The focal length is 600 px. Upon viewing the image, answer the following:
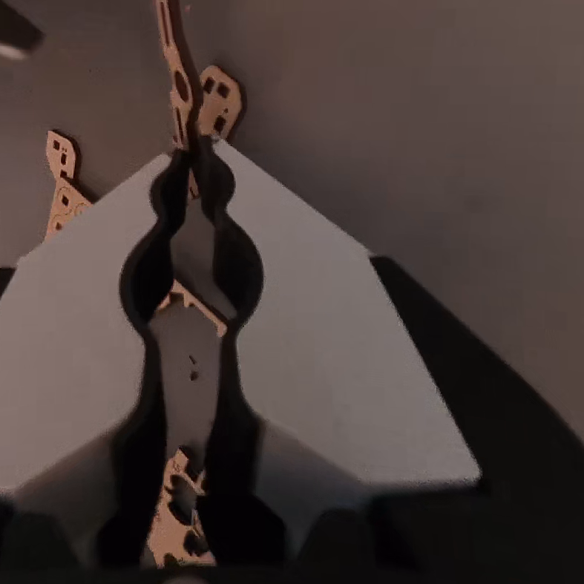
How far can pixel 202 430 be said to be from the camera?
0.199m

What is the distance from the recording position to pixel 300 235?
103mm

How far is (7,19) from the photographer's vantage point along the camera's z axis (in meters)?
0.096

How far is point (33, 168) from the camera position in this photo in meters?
0.226

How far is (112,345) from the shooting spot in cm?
8.0

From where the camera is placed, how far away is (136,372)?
77mm

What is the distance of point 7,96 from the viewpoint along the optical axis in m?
0.226

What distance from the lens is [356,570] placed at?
6.0cm
